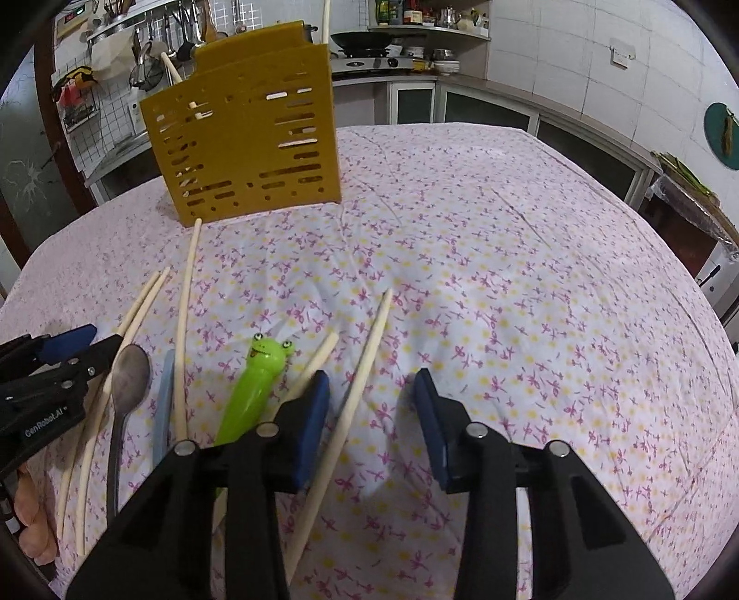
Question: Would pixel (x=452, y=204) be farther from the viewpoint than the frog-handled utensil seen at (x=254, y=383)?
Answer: Yes.

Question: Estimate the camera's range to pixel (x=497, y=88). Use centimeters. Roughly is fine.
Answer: 96 cm, roughly.

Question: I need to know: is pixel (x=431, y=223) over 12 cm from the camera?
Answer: Yes.

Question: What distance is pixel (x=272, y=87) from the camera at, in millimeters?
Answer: Roughly 145 mm.

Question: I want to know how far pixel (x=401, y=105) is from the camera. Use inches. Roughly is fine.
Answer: It's about 42 in away.

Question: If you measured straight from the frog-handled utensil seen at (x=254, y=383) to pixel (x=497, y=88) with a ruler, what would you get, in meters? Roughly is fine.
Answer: Around 1.50 m, point to point.

